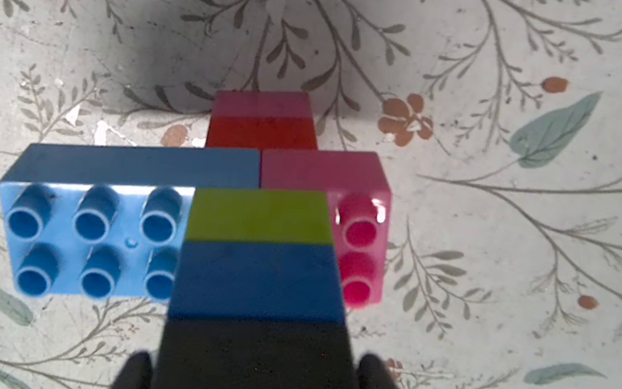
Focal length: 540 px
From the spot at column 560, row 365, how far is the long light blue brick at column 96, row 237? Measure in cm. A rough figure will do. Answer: Around 20 centimeters, point to point.
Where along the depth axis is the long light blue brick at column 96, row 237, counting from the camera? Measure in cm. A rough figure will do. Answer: The long light blue brick at column 96, row 237 sits about 13 centimeters away.
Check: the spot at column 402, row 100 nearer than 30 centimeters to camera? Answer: yes
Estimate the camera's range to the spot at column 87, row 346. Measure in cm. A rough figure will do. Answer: It's roughly 23 centimeters from the lens.
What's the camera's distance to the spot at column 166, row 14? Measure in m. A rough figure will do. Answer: 0.17 meters.
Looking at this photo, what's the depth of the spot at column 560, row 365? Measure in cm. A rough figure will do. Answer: I'd estimate 25 centimeters.
